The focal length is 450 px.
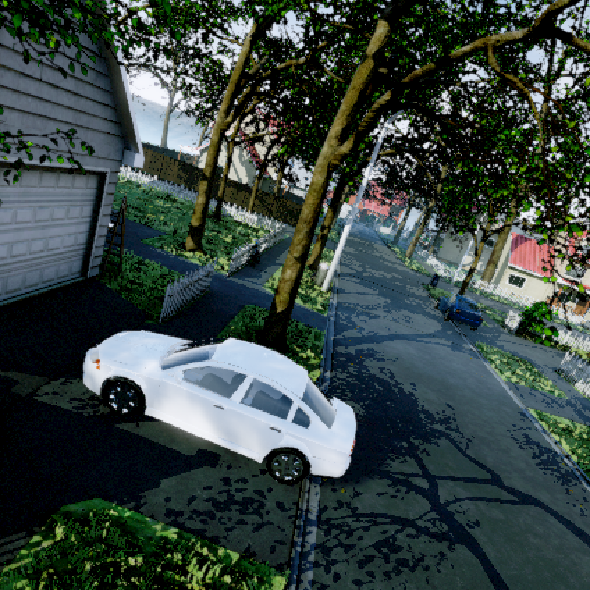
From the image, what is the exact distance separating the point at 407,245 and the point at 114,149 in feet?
228

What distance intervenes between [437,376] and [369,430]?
6003mm

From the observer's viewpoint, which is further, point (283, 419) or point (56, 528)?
point (283, 419)

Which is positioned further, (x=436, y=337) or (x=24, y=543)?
(x=436, y=337)

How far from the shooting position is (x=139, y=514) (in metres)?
5.26

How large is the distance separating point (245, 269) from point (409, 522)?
549 inches

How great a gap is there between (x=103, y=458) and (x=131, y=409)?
98cm

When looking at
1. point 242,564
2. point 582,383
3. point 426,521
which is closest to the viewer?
point 242,564

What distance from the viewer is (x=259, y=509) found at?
6058mm

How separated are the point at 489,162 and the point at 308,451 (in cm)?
778

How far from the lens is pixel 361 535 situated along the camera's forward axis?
6268 millimetres

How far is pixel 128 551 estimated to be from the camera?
473 cm

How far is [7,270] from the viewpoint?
793cm

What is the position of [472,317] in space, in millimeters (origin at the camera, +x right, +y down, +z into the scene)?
(9312, 1292, 23204)

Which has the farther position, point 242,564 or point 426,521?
point 426,521

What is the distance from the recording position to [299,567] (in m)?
5.40

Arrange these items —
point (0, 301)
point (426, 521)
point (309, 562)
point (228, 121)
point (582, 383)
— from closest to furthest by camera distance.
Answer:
point (309, 562) → point (426, 521) → point (0, 301) → point (228, 121) → point (582, 383)

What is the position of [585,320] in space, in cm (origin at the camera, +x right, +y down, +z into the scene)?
(3182, 300, 4837)

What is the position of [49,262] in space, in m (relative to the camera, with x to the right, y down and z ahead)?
(-4.92, -0.62, 9.06)

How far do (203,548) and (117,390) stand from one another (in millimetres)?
2807

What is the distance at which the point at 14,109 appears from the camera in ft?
22.5

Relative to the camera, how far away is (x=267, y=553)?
5407 millimetres

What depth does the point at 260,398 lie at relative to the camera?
7.91 meters
